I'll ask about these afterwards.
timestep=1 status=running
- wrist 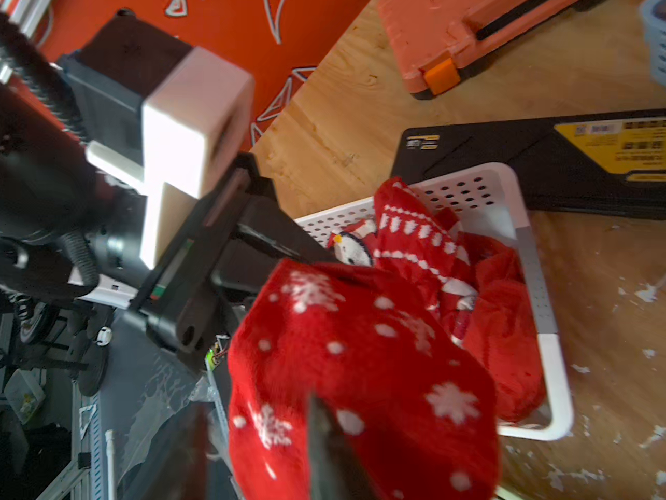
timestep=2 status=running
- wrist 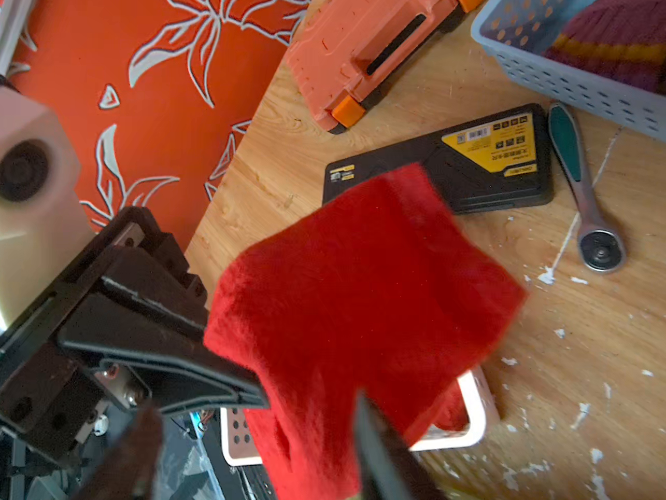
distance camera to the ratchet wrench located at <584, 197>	35 centimeters
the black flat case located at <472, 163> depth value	39 centimeters
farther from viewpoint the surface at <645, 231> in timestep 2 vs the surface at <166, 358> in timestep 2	the surface at <645, 231> in timestep 2
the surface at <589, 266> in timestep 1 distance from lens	37 centimeters
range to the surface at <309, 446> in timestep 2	11 centimeters
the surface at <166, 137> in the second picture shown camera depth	65 centimeters
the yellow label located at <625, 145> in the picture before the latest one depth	37 centimeters
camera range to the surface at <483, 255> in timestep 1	39 centimeters
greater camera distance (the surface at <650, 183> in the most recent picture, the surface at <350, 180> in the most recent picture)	the surface at <350, 180> in the most recent picture
